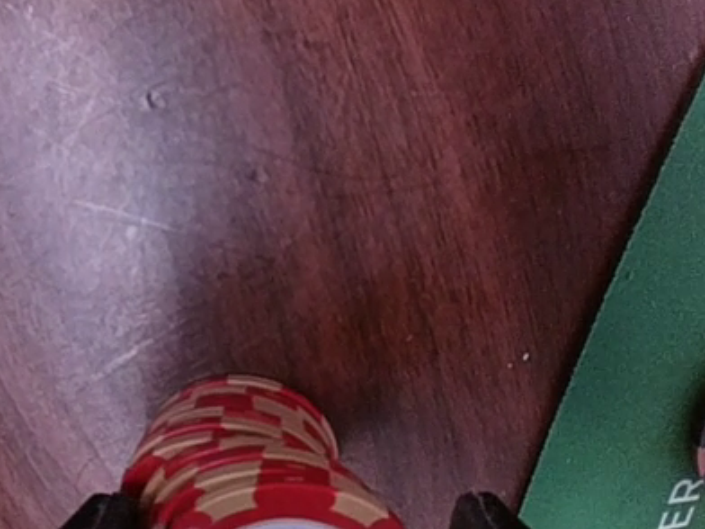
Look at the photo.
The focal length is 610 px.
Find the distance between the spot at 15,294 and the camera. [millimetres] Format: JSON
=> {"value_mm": 107}
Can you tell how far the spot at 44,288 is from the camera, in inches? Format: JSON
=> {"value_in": 4.2}
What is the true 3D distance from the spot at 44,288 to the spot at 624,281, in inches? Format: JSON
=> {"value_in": 4.5}
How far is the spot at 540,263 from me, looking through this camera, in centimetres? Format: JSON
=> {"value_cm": 11.5}
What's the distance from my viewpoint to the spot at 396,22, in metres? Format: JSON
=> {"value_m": 0.100}
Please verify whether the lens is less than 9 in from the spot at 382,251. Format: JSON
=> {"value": true}
